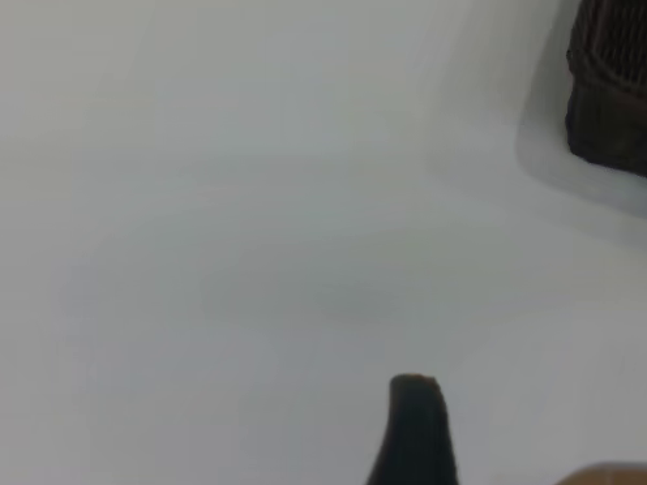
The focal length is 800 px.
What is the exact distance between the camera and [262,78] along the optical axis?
0.591 m

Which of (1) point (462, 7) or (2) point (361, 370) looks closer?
(2) point (361, 370)

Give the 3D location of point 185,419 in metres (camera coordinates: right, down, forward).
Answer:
(-0.082, 0.106, 0.480)

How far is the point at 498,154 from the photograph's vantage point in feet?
1.845

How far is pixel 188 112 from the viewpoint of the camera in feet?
1.896

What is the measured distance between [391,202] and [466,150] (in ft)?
0.225

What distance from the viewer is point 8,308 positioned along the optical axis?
51.1 centimetres

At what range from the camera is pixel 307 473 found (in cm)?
46.6

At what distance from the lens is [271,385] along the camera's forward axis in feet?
1.604

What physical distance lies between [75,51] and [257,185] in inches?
7.11

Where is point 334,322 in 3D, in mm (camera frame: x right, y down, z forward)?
(7, 51, 507)

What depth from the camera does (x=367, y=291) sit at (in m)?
0.517

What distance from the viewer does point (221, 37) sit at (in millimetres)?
609

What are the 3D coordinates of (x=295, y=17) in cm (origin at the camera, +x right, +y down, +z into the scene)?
(-2.2, -17.3, 61.7)

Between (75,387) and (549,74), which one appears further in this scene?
(549,74)

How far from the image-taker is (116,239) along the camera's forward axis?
533 mm

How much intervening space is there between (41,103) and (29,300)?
6.04 inches

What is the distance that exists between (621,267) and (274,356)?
23.3 cm

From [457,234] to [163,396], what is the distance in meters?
0.217

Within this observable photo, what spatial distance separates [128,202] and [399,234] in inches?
7.29
